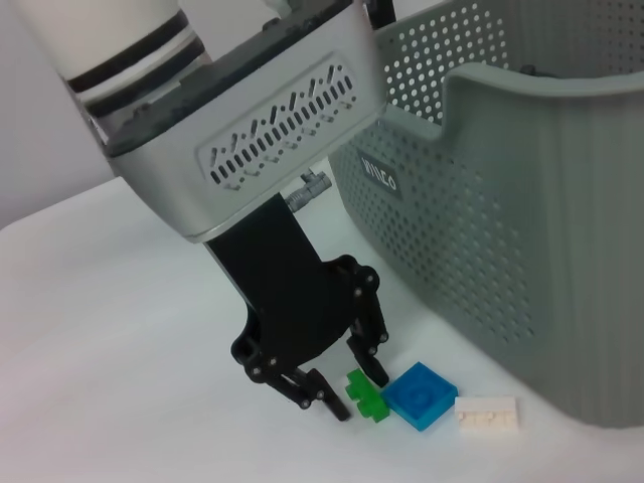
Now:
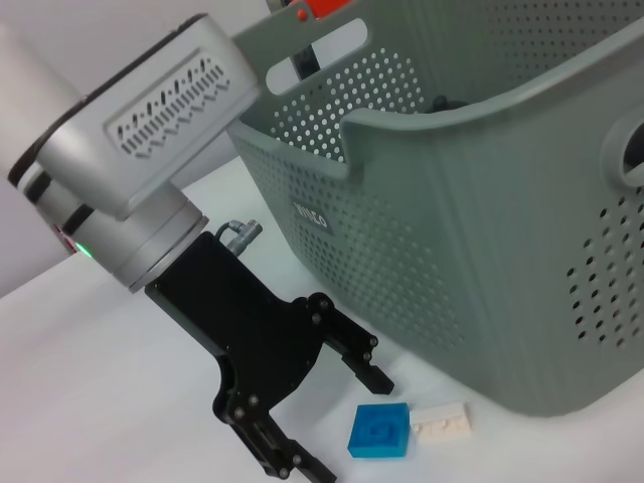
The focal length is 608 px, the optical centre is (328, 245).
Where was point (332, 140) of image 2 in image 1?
[404, 96]
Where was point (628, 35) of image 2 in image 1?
out of view
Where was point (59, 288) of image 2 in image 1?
[104, 209]
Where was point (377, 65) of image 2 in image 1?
[466, 22]
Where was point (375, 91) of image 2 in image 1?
[459, 49]
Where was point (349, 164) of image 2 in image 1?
[444, 126]
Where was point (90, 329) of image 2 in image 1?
[130, 256]
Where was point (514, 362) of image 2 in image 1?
[586, 368]
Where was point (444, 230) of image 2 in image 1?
[541, 215]
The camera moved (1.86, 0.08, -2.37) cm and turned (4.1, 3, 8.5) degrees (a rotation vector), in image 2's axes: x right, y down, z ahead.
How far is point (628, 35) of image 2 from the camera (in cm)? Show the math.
Match in image 1: out of view, so can't triangulate
Depth ≈ 21.7 cm
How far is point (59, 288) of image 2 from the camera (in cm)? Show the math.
Match in image 1: (104, 209)
Lens distortion: small
Without the rotation = (104, 209) rotated by (-4.1, -3, -8.5) degrees = (67, 289)
Disparity in x = 67 - 59 = 8 px, too small to triangulate
Depth ≈ 71.2 cm
